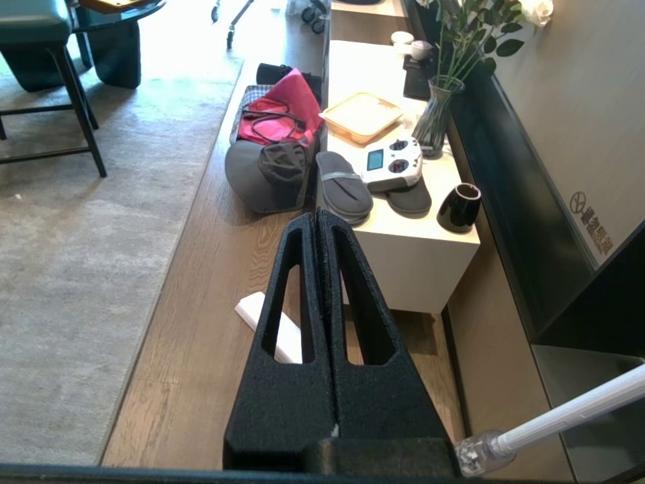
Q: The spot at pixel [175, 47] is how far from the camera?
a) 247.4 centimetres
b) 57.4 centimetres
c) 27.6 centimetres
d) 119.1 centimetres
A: a
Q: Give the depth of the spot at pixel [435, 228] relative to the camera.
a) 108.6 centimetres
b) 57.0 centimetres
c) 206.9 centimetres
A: a
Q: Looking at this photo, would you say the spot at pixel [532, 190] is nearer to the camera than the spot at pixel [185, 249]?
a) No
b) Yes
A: b
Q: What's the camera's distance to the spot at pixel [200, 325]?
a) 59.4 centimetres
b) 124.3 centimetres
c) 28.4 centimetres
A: b
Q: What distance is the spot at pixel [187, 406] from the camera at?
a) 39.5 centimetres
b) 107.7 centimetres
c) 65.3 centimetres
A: b
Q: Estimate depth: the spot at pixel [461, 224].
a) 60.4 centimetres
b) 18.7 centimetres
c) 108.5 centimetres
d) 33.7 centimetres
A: c
